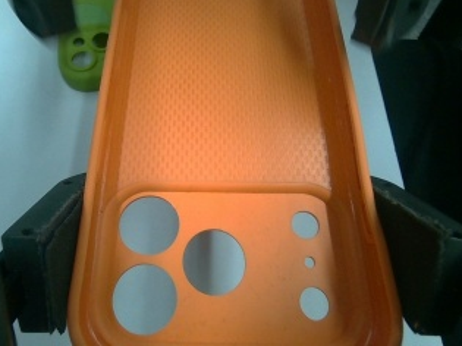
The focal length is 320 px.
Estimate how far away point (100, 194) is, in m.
0.079
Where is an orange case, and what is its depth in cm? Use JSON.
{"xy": [228, 104], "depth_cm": 9.2}
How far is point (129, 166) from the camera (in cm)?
8.4
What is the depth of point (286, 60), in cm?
10.0
